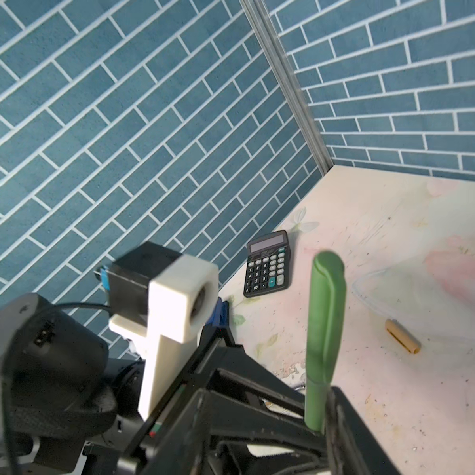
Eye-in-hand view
Horizontal move in the image needed to bring the green pen cap at (325,312) to the tan cap at (402,336): right.
The vertical direction in the image that takes the gripper away from the green pen cap at (325,312) is down.
Pushing the green pen cap at (325,312) to the tan cap at (402,336) moves it, in depth from the camera, farther
